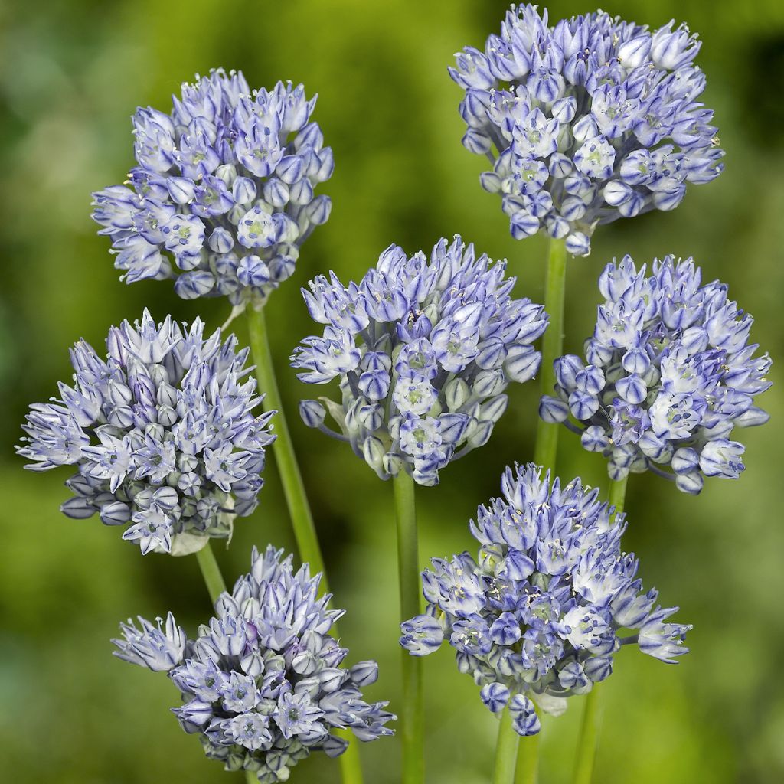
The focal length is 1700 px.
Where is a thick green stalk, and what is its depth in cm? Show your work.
Location: (285, 449)
Edge pixels: (249, 305), (325, 592)
Span in the image = sqrt((325 - 249)**2 + (592 - 305)**2) = 297 px
Real span ~ 4.5 cm
Depth = focal length * real span / span in the image = 1700 * 4.5 / 297 = 25.8 cm
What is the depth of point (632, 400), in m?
0.237
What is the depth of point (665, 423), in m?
0.236
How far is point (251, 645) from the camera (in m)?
0.234
